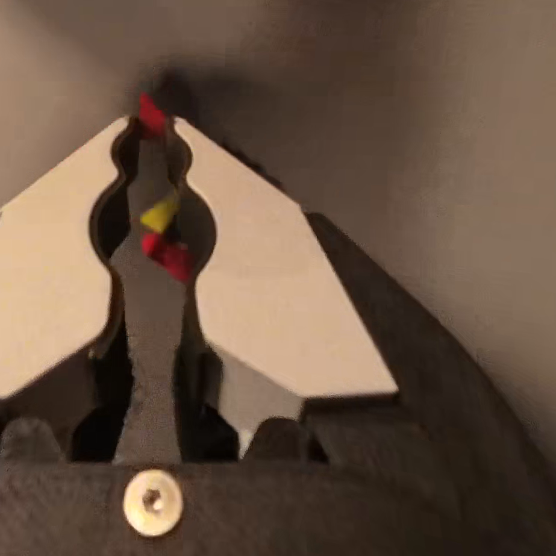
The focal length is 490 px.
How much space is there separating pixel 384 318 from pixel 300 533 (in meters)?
0.04

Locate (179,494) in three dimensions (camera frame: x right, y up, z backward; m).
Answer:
(-0.011, -0.022, -0.057)

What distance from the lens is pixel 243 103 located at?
0.17 metres

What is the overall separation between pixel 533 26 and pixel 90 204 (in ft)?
0.60

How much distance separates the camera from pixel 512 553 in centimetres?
6.5

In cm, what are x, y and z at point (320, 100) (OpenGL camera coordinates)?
(1.4, 6.4, -17.5)

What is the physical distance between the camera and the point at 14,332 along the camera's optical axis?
6.8 centimetres

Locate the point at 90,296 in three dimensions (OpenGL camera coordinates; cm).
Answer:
(-3.0, -0.3, -7.5)

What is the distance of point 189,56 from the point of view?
0.16 m

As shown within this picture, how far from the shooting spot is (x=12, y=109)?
14.8 centimetres

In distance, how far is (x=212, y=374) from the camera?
7.6 cm

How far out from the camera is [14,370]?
0.06m

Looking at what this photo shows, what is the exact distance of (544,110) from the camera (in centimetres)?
19.4

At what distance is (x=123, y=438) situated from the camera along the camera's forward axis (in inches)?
6.34
